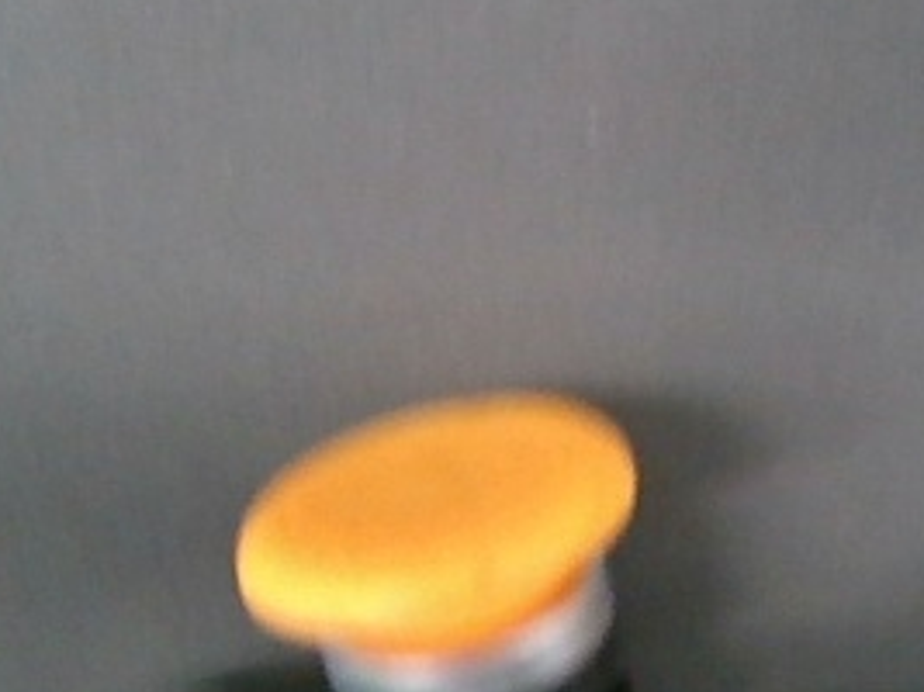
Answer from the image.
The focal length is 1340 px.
**Question:** Determine the physical width of the yellow-capped button.
A. 4.0 centimetres
B. 2.3 centimetres
C. 11.5 centimetres
D. 6.7 centimetres
**Answer:** A.

**Question:** Checking: how far is the yellow-capped button from my camera right now?
A. 13.2 centimetres
B. 9.3 centimetres
**Answer:** A.

